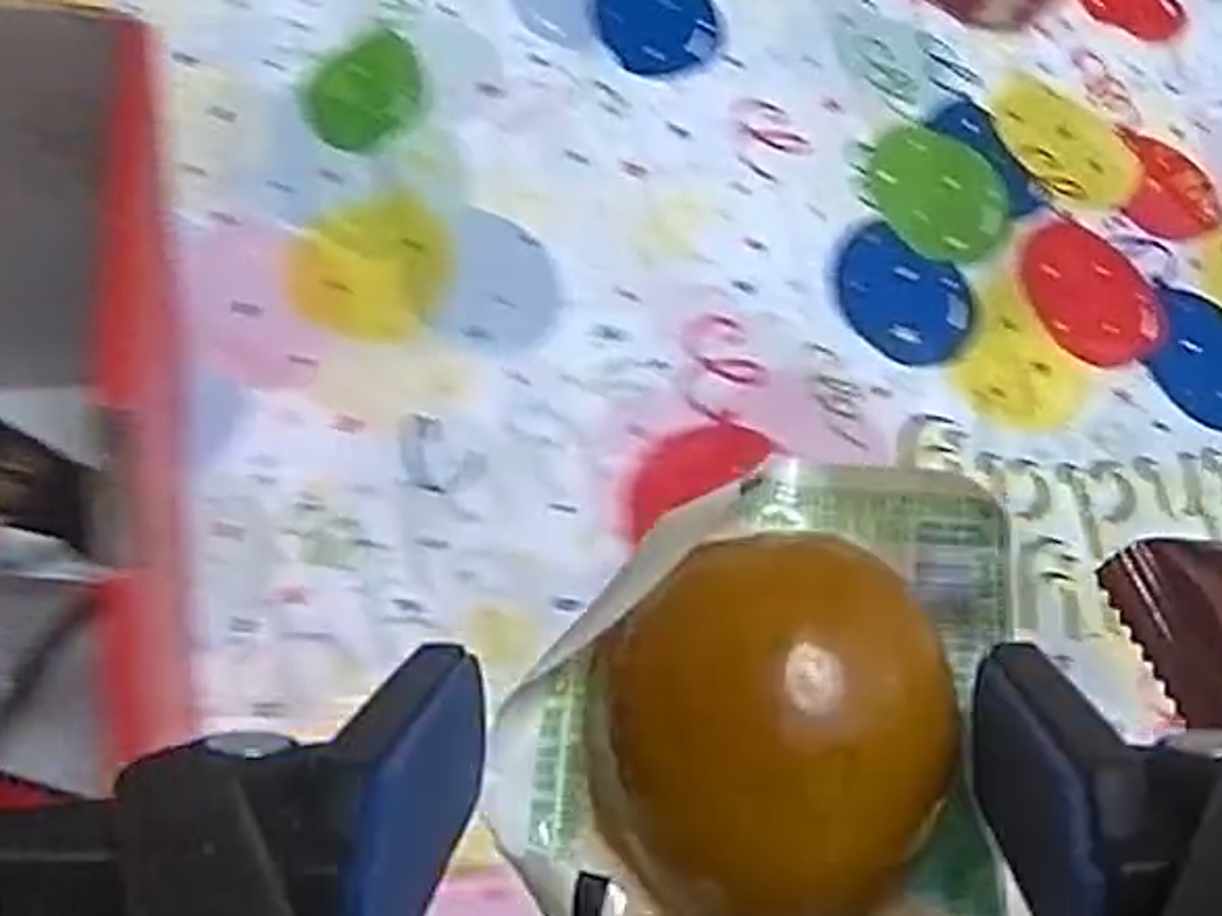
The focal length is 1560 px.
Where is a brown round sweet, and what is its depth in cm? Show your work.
Location: (775, 704)
Endpoints: (640, 875), (914, 602)
Apparent size = √((914 − 640)² + (875 − 602)²) = 387 px
Actual size ≈ 3.8 cm
Depth = focal length × actual size / apparent size = 1560 × 3.8 / 387 = 15.3 cm
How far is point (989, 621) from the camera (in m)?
0.159
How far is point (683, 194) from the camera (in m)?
0.422
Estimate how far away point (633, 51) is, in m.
0.457
